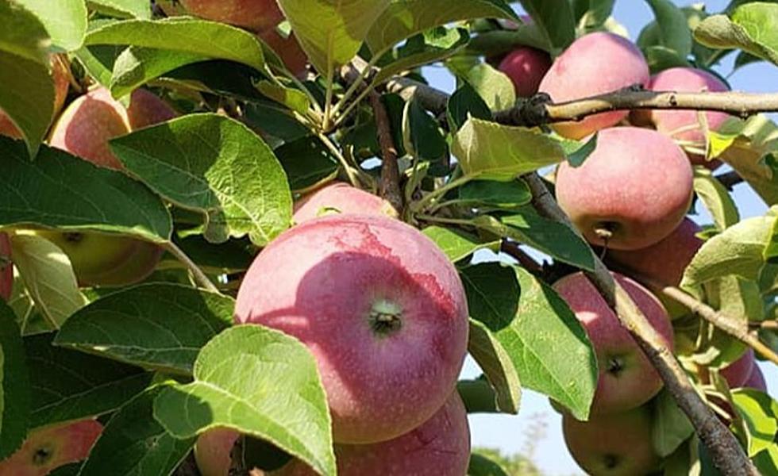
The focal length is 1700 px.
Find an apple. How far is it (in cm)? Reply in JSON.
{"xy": [365, 317], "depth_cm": 54.1}
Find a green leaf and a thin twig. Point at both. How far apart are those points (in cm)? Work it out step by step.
Green leaf: at (213, 174), depth ≈ 62.0 cm
Thin twig: at (190, 266), depth ≈ 62.3 cm
Gap in the image plane ≈ 3.5 cm
Depth gap = 62.3 - 62.0 = 0.3 cm
Total distance = √(gap in the image plane² + depth gap²) = √(3.5² + 0.3²) = 3.5 cm
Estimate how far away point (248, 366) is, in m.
0.507
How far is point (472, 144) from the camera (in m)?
0.636
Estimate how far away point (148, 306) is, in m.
0.574
